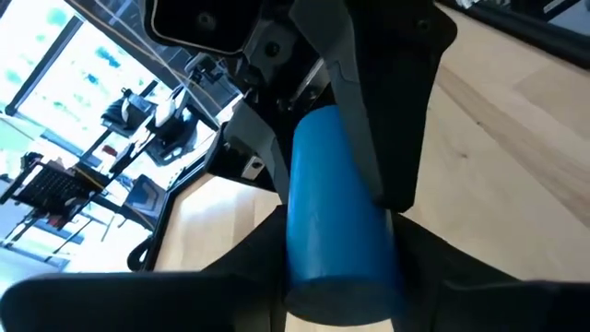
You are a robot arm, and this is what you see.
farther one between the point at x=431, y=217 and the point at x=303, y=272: The point at x=431, y=217
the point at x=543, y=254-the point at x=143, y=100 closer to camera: The point at x=543, y=254
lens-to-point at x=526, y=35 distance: 0.327 metres
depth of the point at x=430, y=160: 0.318 metres
